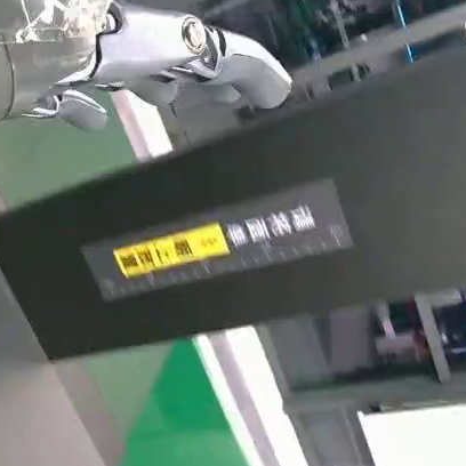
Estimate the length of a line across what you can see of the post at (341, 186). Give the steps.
Real span ≈ 14.5 cm
Edges: (311, 103), (383, 299)
Apparent span = √((383 - 311)² + (299 - 103)²) = 209 px
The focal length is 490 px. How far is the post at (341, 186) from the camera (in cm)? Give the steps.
Distance from the camera = focal length × real span / apparent span = 490 × 14.5 / 209 = 34.0 cm
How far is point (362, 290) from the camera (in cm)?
34.1
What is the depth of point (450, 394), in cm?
247.3
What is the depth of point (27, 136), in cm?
55.6
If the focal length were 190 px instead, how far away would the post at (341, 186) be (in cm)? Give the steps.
Distance from the camera = focal length × real span / apparent span = 190 × 14.5 / 209 = 13.2 cm
